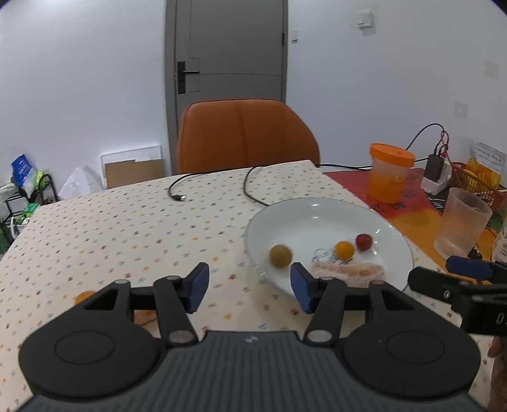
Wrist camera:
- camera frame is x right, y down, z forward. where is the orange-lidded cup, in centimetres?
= 26.7, -9.5, 38.8
